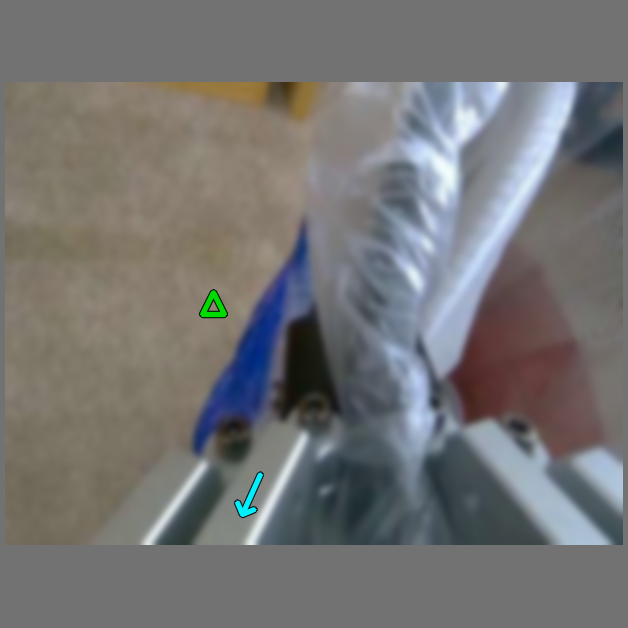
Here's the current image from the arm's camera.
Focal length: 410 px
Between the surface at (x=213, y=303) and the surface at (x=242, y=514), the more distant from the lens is the surface at (x=213, y=303).
